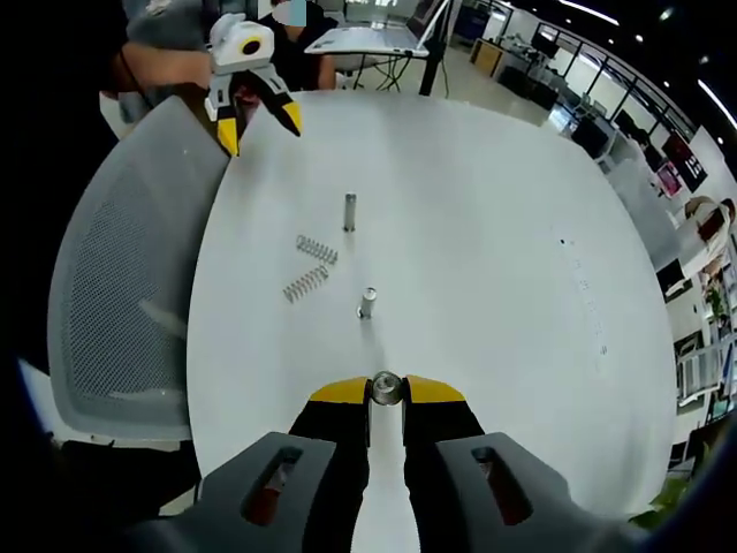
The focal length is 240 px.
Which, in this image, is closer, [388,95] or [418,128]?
[418,128]

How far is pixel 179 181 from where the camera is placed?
0.785 ft

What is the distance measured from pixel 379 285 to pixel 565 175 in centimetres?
61.6

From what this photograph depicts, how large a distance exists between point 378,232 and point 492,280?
160 millimetres

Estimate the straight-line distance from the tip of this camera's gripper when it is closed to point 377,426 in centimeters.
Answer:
11.6

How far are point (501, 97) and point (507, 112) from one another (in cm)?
77.0

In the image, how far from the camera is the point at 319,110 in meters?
0.436

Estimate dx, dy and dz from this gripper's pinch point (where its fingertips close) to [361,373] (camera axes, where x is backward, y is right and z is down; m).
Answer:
(-0.097, -0.023, 0.039)

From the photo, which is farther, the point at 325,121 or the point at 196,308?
the point at 325,121

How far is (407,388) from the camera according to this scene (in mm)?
98

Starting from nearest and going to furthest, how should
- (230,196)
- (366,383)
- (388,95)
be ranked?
(366,383) → (230,196) → (388,95)

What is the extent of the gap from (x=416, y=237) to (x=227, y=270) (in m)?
0.238

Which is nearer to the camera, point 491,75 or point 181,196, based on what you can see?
point 181,196

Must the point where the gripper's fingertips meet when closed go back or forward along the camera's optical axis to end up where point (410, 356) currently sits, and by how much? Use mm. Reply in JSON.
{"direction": "forward", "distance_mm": 111}

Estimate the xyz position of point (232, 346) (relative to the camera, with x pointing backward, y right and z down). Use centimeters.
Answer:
(-21.3, -15.5, 8.0)

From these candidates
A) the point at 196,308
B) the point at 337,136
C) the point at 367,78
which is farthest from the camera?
the point at 367,78

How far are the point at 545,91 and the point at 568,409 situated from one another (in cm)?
565.3

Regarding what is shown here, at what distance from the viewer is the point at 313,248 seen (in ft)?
0.900

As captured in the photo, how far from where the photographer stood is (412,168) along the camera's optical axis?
1.216ft

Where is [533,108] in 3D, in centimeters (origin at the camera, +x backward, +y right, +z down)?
(-318.8, 292.7, -307.2)

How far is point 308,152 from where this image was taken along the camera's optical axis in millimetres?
360

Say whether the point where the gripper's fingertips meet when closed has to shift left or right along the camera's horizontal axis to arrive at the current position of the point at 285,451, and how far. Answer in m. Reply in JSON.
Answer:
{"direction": "left", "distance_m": 0.030}

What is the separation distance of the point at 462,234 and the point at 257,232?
0.272 metres

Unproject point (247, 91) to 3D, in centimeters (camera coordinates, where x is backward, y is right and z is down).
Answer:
(-23.6, -18.8, -25.2)

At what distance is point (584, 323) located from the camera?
0.285 meters

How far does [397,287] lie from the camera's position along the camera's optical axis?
0.271m

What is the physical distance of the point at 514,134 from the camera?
0.525 metres
